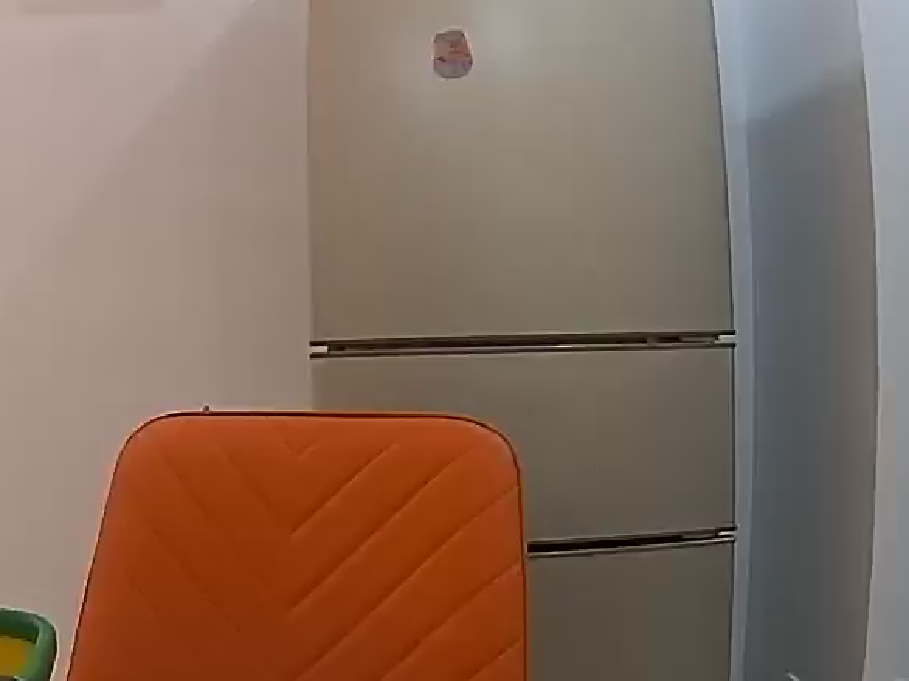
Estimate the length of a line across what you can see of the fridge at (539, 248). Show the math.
True size ≈ 50.9 cm
Opposite edges: (312, 252), (728, 245)
Size in the image = √((728 − 312)² + (252 − 245)²) = 416 px
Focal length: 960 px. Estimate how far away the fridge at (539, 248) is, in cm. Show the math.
Distance = focal length × true size ÷ size in the image = 960 × 50.9 ÷ 416 = 117.5 cm
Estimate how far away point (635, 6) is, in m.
1.115
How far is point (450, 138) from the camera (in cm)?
110.5
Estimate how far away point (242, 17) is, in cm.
156.3
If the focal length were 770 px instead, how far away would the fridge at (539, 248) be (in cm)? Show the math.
Distance = focal length × true size ÷ size in the image = 770 × 50.9 ÷ 416 = 94.2 cm
